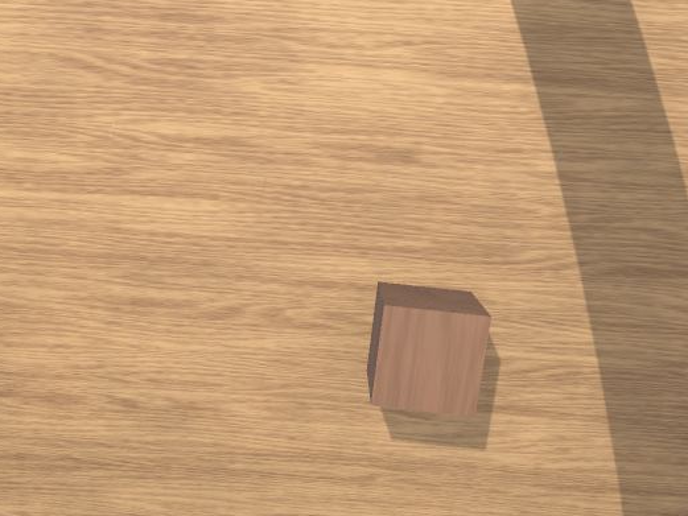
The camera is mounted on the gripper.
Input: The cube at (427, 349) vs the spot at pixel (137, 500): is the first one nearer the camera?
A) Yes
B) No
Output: A) Yes
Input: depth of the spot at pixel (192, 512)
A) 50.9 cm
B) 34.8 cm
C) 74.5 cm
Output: A) 50.9 cm
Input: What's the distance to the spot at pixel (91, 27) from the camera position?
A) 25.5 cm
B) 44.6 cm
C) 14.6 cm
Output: B) 44.6 cm
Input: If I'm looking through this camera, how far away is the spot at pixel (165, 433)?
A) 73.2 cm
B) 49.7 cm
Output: B) 49.7 cm
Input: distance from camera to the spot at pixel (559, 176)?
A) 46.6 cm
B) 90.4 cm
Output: A) 46.6 cm
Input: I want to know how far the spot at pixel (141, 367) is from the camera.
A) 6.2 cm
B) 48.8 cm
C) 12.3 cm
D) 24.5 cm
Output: B) 48.8 cm
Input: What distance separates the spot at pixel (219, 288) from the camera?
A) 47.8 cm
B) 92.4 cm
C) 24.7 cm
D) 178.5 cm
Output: A) 47.8 cm
